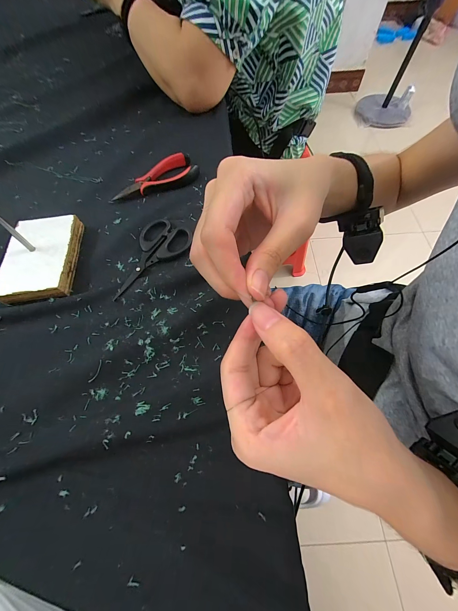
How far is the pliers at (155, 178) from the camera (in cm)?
31.6
